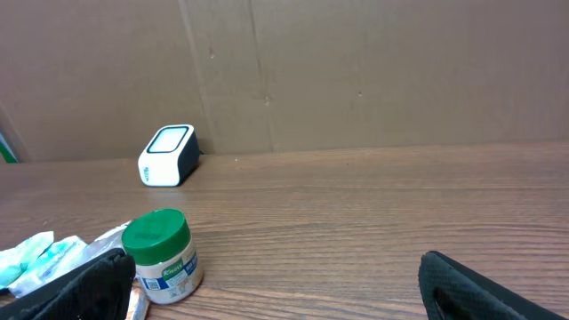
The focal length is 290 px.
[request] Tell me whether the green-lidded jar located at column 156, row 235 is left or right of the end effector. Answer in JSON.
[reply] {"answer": "left"}
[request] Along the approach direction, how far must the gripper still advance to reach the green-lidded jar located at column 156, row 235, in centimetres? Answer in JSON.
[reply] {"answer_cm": 16.1}
